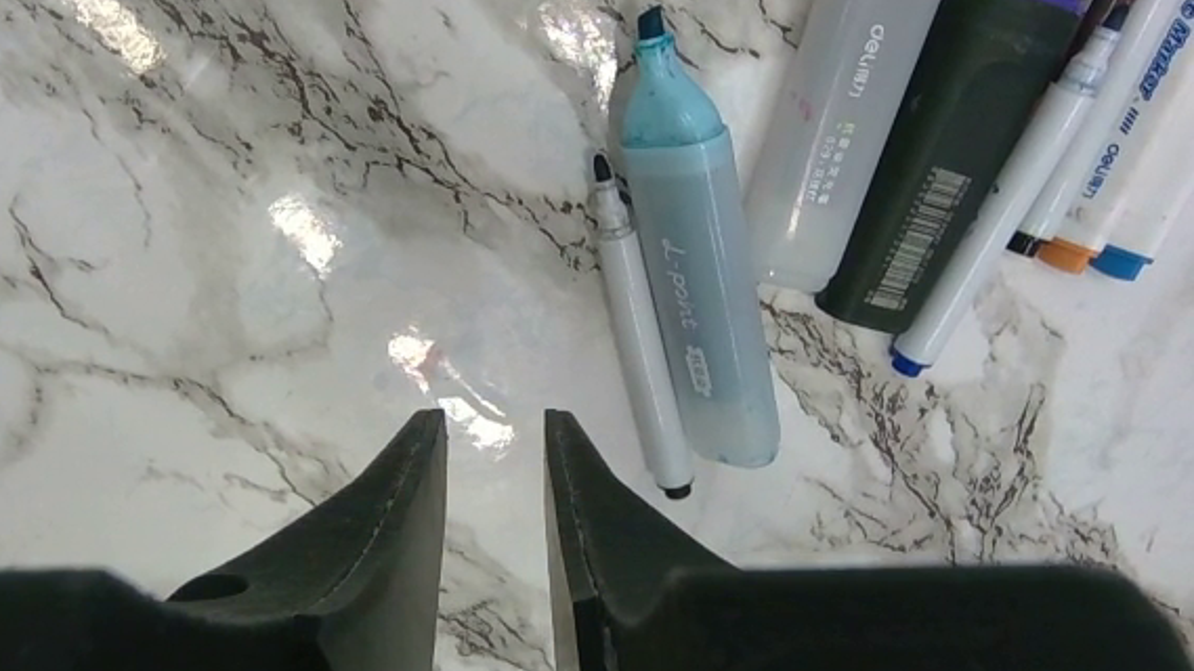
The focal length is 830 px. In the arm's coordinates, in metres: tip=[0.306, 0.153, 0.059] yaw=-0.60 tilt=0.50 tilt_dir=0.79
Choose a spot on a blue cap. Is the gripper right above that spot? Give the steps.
Blue cap: pixel (1117, 263)
Where the gripper would land: (482, 334)
Error right in the picture: about 0.147 m
Error up in the picture: about 0.015 m
Picture right, in the arm's axes = (cos(yaw), sin(yaw)) = (cos(-0.60), sin(-0.60)) = (0.825, -0.565)
Picture up, in the arm's axes = (-sin(yaw), cos(yaw)) = (0.565, 0.825)
Move = error right * picture right + error up * picture up = 0.147 * (0.825, -0.565) + 0.015 * (0.565, 0.825) = (0.130, -0.071) m
Target = tip + move = (0.306, 0.153) + (0.130, -0.071) = (0.436, 0.082) m
Distance to move = sqrt(0.130^2 + (-0.071)^2) = 0.148 m
Lined up (within 0.02 m)? 0.148 >= 0.02, so no
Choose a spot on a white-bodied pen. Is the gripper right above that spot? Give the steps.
White-bodied pen: pixel (664, 443)
Where the gripper would land: (482, 334)
Error right in the picture: about 0.043 m
Error up in the picture: about -0.027 m
Picture right, in the arm's axes = (cos(yaw), sin(yaw)) = (cos(-0.60), sin(-0.60)) = (0.825, -0.565)
Picture up, in the arm's axes = (-sin(yaw), cos(yaw)) = (0.565, 0.825)
Move = error right * picture right + error up * picture up = 0.043 * (0.825, -0.565) + (-0.027) * (0.565, 0.825) = (0.020, -0.047) m
Target = tip + move = (0.306, 0.153) + (0.020, -0.047) = (0.326, 0.106) m
Distance to move = sqrt(0.020^2 + (-0.047)^2) = 0.051 m
Lined up (within 0.02 m)? 0.051 >= 0.02, so no
